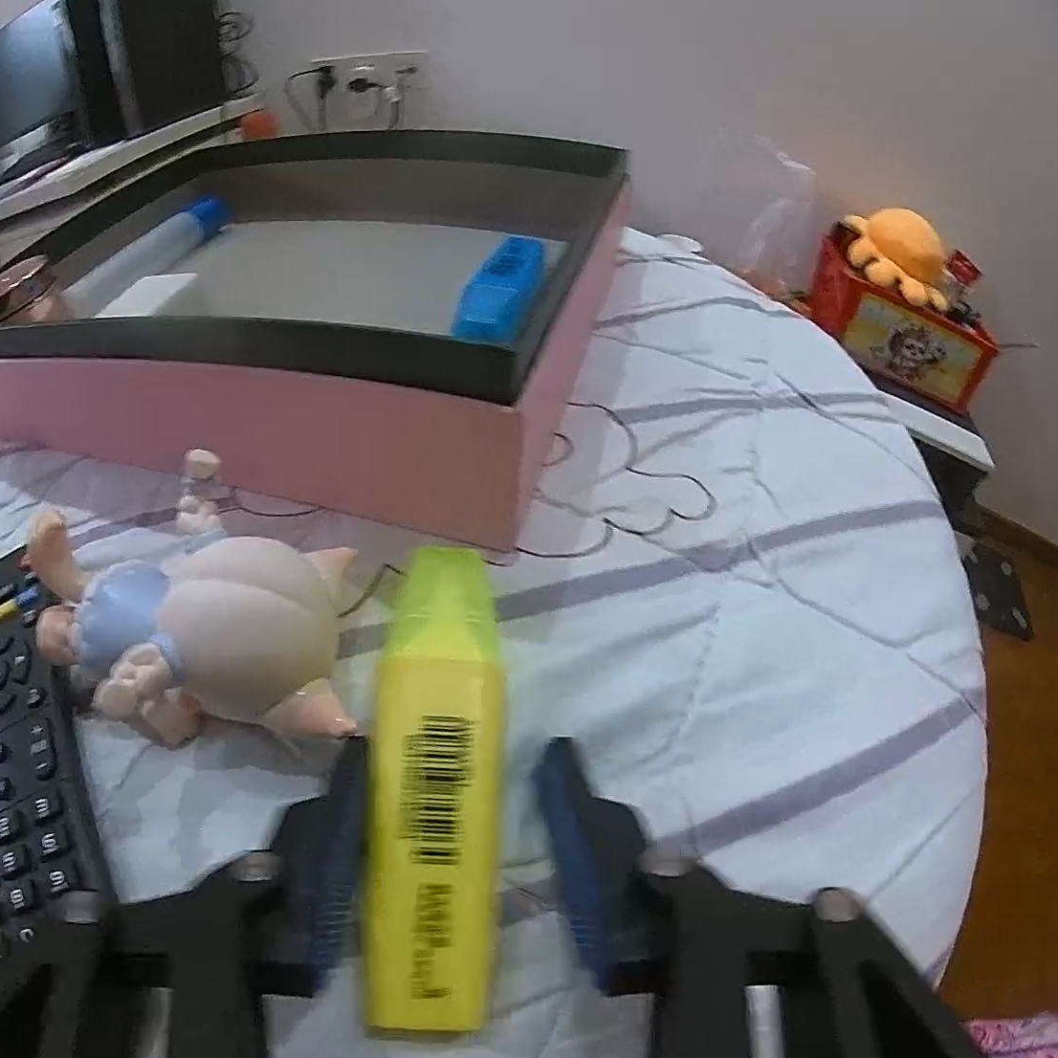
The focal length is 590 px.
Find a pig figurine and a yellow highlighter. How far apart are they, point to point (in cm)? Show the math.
Pig figurine: pixel (228, 628), depth ≈ 10.5 cm
Yellow highlighter: pixel (441, 702), depth ≈ 11.0 cm
Gap in the image plane ≈ 4.2 cm
Depth gap = 11.0 - 10.5 = 0.5 cm
Straight-line distance = sqrt(gap in the image plane^2 + depth gap^2) = sqrt(4.2^2 + 0.5^2) = 4.2 cm
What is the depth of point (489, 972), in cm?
9.2
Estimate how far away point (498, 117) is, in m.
0.80
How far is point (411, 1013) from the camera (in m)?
0.09
